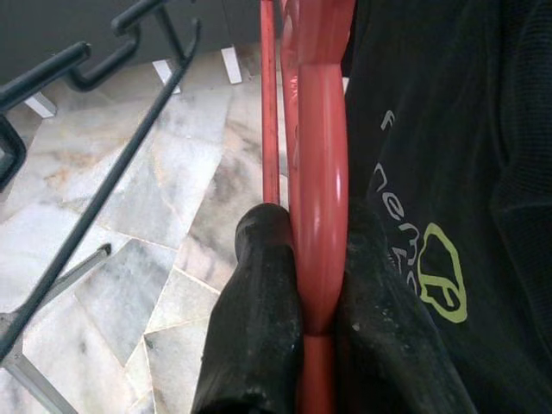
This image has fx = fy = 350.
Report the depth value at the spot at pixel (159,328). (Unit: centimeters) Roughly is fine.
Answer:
Roughly 83 cm from the viewpoint.
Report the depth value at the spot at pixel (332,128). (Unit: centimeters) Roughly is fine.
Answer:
Roughly 6 cm from the viewpoint.
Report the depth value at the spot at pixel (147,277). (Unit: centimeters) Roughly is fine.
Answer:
Roughly 88 cm from the viewpoint.
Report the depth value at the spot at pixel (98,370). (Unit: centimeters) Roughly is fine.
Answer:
Roughly 81 cm from the viewpoint.
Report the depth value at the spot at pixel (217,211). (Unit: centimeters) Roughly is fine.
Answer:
Roughly 92 cm from the viewpoint.
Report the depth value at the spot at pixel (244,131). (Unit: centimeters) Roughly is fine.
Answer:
Roughly 100 cm from the viewpoint.
